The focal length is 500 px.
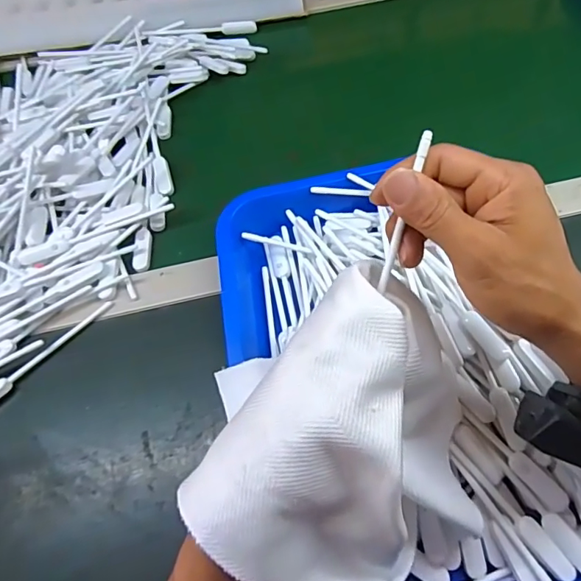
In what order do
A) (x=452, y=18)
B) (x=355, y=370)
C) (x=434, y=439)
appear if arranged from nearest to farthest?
(x=355, y=370)
(x=434, y=439)
(x=452, y=18)

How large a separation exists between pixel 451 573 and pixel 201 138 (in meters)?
0.50

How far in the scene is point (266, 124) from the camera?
0.62 m

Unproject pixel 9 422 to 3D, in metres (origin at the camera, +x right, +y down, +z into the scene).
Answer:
(-0.228, 0.105, 0.457)

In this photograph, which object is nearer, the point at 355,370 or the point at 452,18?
the point at 355,370

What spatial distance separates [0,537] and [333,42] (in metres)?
0.60

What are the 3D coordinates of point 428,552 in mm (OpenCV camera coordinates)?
(94, 173, 341)

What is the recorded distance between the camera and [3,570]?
1.349ft

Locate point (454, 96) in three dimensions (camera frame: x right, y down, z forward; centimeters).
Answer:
(20.1, -23.8, 56.4)

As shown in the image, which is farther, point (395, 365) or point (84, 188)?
point (84, 188)

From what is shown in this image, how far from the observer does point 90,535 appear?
40.7 centimetres

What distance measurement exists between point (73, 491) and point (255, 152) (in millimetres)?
397

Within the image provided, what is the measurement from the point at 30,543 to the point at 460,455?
32.1 centimetres

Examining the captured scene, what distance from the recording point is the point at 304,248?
0.46 m

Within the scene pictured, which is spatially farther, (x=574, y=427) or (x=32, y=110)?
(x=32, y=110)

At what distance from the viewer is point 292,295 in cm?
45.4

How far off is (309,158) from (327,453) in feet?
1.44

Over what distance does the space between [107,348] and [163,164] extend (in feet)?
0.66

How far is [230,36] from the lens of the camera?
0.63 metres

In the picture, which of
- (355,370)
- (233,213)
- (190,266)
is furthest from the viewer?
(190,266)

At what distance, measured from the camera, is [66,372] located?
18.31 inches

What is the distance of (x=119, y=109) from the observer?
559 mm

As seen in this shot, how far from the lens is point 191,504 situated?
289 millimetres
